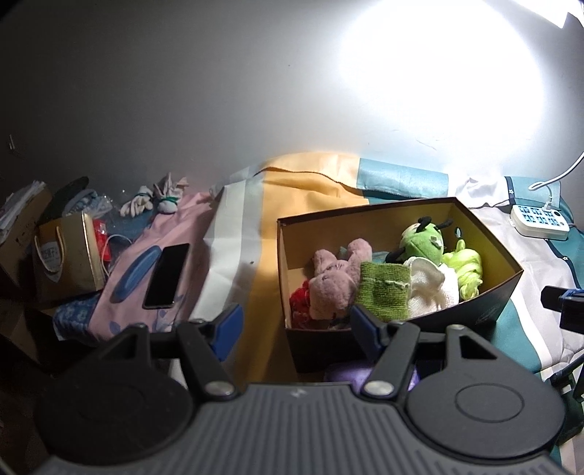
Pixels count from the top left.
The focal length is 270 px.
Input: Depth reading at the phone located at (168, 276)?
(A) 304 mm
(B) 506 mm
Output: (B)
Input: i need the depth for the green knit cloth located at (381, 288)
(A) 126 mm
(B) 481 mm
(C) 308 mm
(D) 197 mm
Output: (C)
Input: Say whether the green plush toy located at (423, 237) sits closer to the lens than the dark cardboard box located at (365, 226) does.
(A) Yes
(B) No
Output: (A)
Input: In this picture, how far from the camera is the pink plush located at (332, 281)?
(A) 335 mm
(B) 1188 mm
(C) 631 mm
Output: (A)
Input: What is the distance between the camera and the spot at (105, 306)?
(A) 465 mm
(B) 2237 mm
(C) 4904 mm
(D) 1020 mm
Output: (A)
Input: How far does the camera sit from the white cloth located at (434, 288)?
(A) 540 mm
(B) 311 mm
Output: (B)
